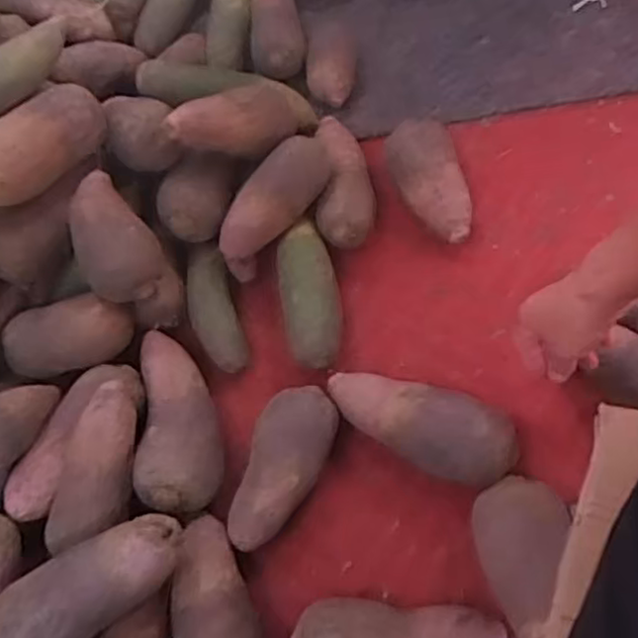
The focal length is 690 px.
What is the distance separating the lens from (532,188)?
30.91 inches

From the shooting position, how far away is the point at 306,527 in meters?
0.63

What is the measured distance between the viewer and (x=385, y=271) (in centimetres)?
74.7

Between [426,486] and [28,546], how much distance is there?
0.38 meters

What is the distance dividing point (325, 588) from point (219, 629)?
0.363 ft

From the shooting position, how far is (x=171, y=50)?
88.7cm

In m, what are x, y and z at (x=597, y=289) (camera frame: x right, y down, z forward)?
(0.192, -0.020, 0.472)

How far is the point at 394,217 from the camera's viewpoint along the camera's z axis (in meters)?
0.77

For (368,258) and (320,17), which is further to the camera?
(320,17)

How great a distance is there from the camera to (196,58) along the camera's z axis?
910 millimetres

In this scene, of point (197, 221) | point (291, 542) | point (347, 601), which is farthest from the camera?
point (197, 221)

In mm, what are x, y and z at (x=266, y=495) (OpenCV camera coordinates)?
(-46, 154, 600)

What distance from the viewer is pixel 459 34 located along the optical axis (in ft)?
2.92

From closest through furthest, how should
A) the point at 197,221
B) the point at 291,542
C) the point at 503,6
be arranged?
the point at 291,542 < the point at 197,221 < the point at 503,6

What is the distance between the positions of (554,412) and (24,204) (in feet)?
1.80

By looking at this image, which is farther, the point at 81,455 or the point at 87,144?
the point at 87,144

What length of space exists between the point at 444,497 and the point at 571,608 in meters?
0.24

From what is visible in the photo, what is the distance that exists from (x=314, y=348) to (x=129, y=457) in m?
0.20

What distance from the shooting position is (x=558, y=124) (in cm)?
80.9

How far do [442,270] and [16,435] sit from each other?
1.474 ft

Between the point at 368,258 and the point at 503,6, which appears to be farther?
the point at 503,6

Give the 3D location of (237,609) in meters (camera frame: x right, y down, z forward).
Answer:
(-0.067, 0.240, 0.566)

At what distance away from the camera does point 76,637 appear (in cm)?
54.3
